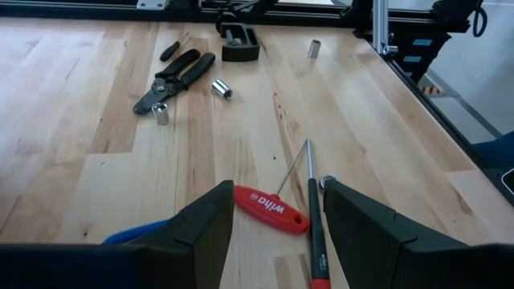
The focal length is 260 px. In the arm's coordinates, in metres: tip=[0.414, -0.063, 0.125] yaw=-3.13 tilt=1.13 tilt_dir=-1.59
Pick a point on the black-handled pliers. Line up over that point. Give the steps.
Black-handled pliers: at (169, 85)
Spot straight below the gripper: (259, 288)
Offset right in the picture ≈ -0.125 m
Offset up in the picture ≈ 0.243 m
Picture right, in the arm's axes = (cos(yaw), sin(yaw)) = (cos(-3.13), sin(-3.13)) = (-1.000, -0.012)
Picture up, in the arm's axes = (-sin(yaw), cos(yaw)) = (0.012, -1.000)
Move = offset right × picture right + offset up × picture up = -0.125 × (-1.000, -0.012) + 0.243 × (0.012, -1.000) = (0.128, -0.241) m
New position = tip + move = (0.414, -0.063) + (0.128, -0.241) = (0.542, -0.304) m
Length of the move = √(0.128² + (-0.241)²) = 0.273 m
Lined up before moving (within 0.02 m)? 0.273 ≥ 0.02, so no
